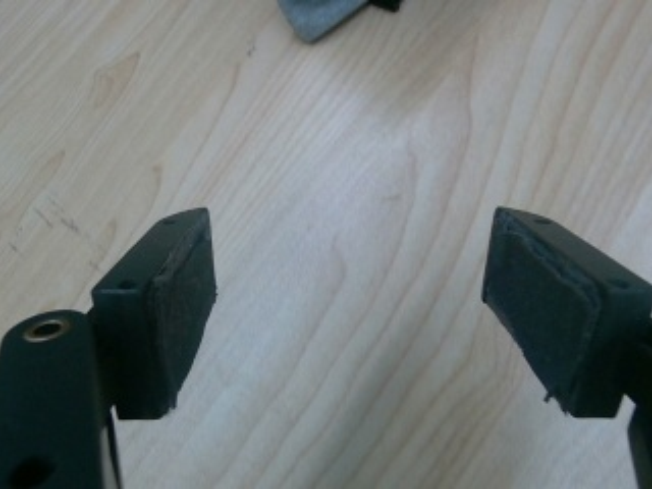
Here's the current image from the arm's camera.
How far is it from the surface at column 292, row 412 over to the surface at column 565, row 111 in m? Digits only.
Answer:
0.156
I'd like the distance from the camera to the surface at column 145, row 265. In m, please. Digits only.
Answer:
0.079
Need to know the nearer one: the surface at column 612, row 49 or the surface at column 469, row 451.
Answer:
surface at column 469, row 451
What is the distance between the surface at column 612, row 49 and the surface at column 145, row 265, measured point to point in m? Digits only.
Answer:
0.196
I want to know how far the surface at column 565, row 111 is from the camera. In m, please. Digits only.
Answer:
0.174
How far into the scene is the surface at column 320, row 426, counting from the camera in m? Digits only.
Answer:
0.157
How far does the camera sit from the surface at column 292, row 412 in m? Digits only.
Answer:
0.160
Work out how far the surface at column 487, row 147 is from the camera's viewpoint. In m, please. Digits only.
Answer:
0.177
